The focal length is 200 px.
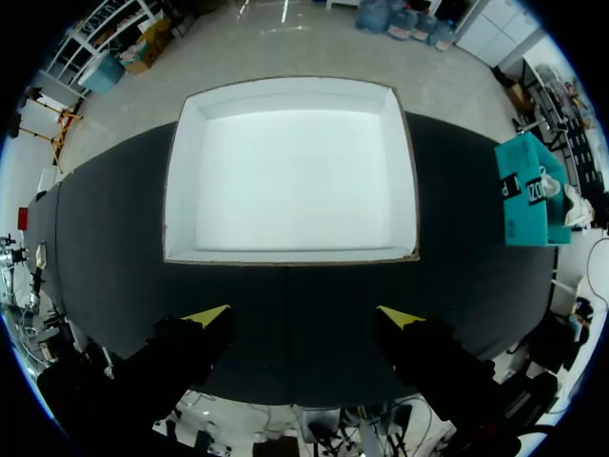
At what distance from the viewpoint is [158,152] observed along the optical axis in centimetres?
35.7

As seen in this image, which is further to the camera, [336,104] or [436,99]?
[436,99]

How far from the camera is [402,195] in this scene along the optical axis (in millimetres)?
289

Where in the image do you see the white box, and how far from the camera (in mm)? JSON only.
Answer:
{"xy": [290, 182], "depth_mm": 351}

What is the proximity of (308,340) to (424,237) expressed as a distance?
1.000 ft

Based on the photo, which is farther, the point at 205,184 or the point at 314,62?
the point at 314,62

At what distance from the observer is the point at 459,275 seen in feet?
1.141

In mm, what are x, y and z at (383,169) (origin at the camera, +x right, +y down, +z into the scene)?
(148, -121, 350)

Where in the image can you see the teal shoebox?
(523,190)

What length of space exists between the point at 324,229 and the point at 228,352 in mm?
327

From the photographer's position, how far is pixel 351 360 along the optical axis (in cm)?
35.0

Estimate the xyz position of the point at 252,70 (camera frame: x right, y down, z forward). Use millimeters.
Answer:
(-148, -457, 413)

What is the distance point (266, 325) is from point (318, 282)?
13.1 centimetres

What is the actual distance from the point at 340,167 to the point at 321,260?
0.604 ft

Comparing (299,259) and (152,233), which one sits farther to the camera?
(152,233)

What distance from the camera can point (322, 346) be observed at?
1.151 ft

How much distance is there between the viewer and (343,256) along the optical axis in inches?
11.11

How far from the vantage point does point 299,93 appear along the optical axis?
0.983ft

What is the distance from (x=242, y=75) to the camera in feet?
1.351
